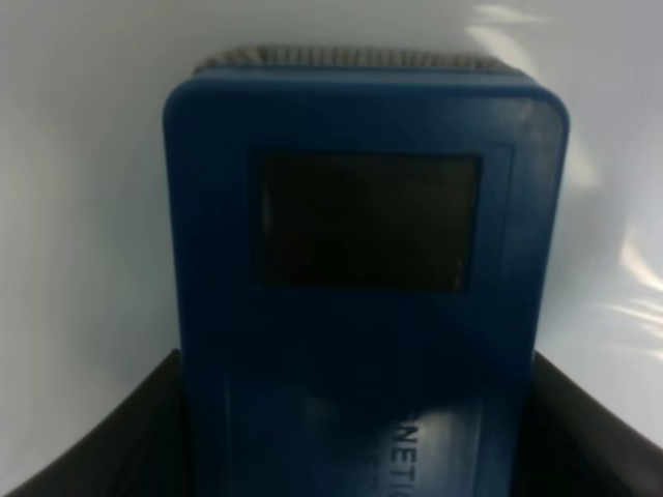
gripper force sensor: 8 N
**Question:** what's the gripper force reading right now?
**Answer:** 8 N

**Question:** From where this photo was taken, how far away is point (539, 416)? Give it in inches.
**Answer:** 3.8 inches

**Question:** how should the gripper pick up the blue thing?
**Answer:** grip it by its two long sides and lift straight up with steady force, since it may cling to the surface if it's magnetic.

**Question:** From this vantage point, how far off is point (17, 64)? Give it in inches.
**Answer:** 4.4 inches

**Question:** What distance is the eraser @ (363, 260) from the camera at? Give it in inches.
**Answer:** 3.6 inches

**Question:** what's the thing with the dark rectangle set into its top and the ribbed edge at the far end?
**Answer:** looks like a magnetic whiteboard eraser

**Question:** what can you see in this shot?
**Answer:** a blue eraser-like block, dark gripper fingers, a shiny pale surface

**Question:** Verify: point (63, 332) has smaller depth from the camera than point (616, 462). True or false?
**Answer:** false

